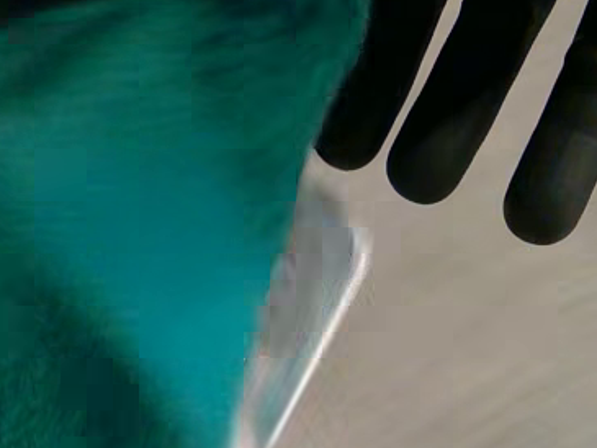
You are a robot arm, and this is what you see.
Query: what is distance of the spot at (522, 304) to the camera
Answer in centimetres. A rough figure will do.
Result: Roughly 56 centimetres
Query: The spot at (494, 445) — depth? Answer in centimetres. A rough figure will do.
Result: Roughly 58 centimetres
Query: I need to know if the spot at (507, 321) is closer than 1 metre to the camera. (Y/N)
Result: Y
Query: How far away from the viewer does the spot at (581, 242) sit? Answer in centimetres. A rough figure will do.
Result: Roughly 54 centimetres
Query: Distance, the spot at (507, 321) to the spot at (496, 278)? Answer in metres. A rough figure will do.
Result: Roughly 0.04 metres
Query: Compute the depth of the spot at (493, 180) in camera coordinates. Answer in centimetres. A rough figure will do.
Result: Roughly 55 centimetres
